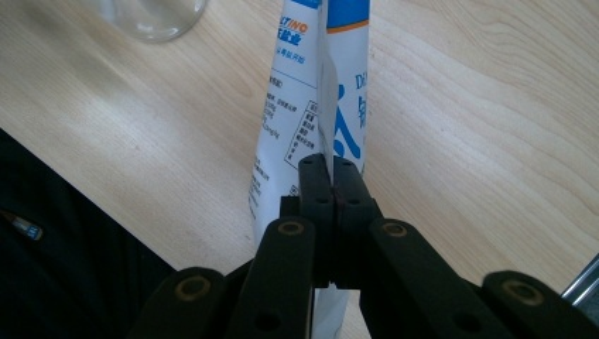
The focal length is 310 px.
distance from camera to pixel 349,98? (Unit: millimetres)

103 millimetres.

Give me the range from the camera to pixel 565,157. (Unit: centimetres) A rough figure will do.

23 centimetres.

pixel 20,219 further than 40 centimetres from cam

No.

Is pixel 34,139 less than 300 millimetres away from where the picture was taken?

Yes.

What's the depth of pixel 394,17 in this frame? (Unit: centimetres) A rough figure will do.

22 centimetres.

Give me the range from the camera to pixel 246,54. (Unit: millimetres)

219 millimetres.

